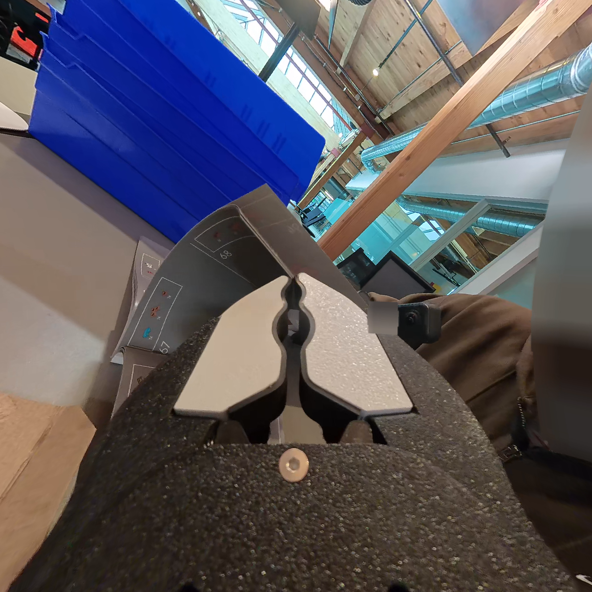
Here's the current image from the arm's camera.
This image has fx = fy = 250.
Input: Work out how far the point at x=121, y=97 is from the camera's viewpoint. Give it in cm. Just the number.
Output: 27.0
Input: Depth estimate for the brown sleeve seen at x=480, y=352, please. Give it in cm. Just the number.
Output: 36.8
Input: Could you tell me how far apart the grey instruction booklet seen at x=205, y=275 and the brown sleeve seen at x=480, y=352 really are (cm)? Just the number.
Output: 40.2
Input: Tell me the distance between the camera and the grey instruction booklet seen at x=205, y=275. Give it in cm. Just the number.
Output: 16.5
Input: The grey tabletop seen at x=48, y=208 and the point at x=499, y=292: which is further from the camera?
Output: point at x=499, y=292
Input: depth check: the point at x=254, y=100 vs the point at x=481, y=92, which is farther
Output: point at x=481, y=92
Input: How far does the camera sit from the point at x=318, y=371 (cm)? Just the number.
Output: 7.4
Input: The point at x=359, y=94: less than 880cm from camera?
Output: Yes.
